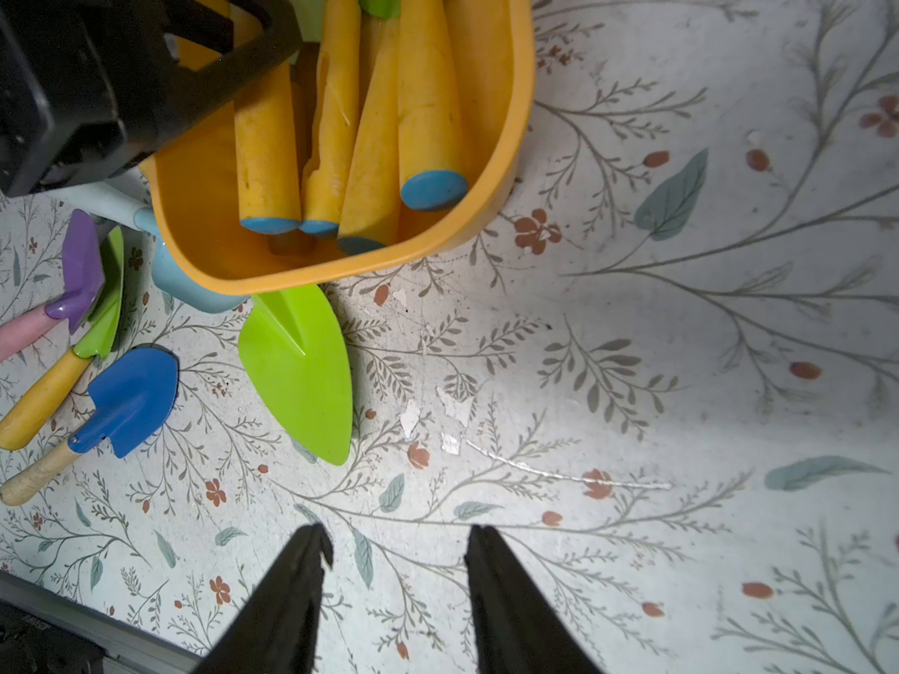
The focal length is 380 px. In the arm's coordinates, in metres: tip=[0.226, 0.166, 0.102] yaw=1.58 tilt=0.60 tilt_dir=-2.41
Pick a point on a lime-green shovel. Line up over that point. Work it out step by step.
Lime-green shovel: pixel (294, 354)
Where the gripper would land: (483, 439)
Error right in the image ~ -0.113 m
Error up in the image ~ 0.033 m
Image right, in the arm's axes = (cos(yaw), sin(yaw)) = (cos(1.58), sin(1.58)) = (-0.009, 1.000)
Image up, in the arm's axes = (-sin(yaw), cos(yaw)) = (-1.000, -0.009)
Move = error right * image right + error up * image up = -0.113 * (-0.009, 1.000) + 0.033 * (-1.000, -0.009) = (-0.032, -0.113) m
Target = tip + move = (0.226, 0.166) + (-0.032, -0.113) = (0.194, 0.053) m
Length of the move = sqrt((-0.032)**2 + (-0.113)**2) = 0.117 m
Lined up to begin with (within 0.02 m)? 0.117 >= 0.02, so no
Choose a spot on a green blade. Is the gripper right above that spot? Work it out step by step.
Green blade: pixel (95, 345)
Where the gripper would land: (483, 439)
Error right in the image ~ -0.300 m
Error up in the image ~ 0.033 m
Image right, in the arm's axes = (cos(yaw), sin(yaw)) = (cos(1.58), sin(1.58)) = (-0.009, 1.000)
Image up, in the arm's axes = (-sin(yaw), cos(yaw)) = (-1.000, -0.009)
Move = error right * image right + error up * image up = -0.300 * (-0.009, 1.000) + 0.033 * (-1.000, -0.009) = (-0.030, -0.300) m
Target = tip + move = (0.226, 0.166) + (-0.030, -0.300) = (0.196, -0.134) m
Length of the move = sqrt((-0.030)**2 + (-0.300)**2) = 0.301 m
Lined up (within 0.02 m)? 0.301 >= 0.02, so no
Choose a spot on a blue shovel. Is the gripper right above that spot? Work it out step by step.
Blue shovel: pixel (132, 391)
Where the gripper would land: (483, 439)
Error right in the image ~ -0.261 m
Error up in the image ~ 0.001 m
Image right, in the arm's axes = (cos(yaw), sin(yaw)) = (cos(1.58), sin(1.58)) = (-0.009, 1.000)
Image up, in the arm's axes = (-sin(yaw), cos(yaw)) = (-1.000, -0.009)
Move = error right * image right + error up * image up = -0.261 * (-0.009, 1.000) + 0.001 * (-1.000, -0.009) = (0.001, -0.261) m
Target = tip + move = (0.226, 0.166) + (0.001, -0.261) = (0.227, -0.095) m
Length of the move = sqrt(0.001**2 + (-0.261)**2) = 0.261 m
Lined up (within 0.02 m)? 0.261 >= 0.02, so no
